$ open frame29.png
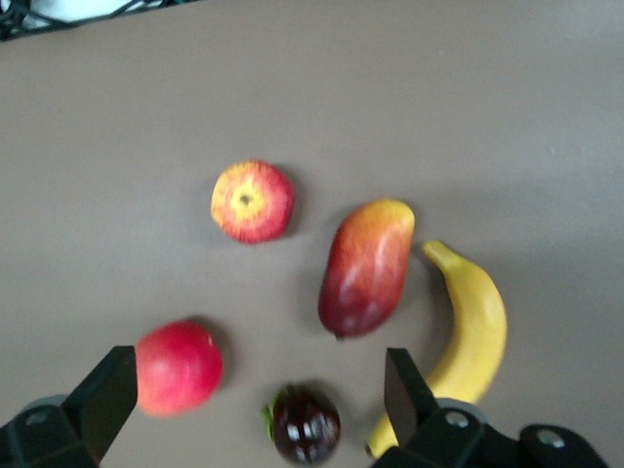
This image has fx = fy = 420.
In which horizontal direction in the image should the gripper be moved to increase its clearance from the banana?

left

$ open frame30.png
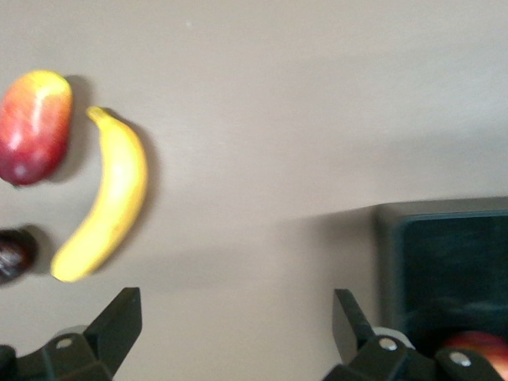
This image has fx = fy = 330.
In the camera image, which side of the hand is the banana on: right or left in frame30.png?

left

